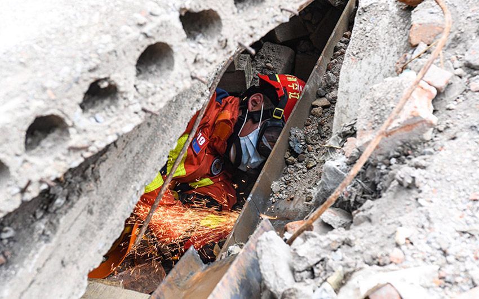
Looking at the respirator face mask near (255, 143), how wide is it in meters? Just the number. 0.15
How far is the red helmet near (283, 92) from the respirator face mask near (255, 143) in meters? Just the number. 0.23
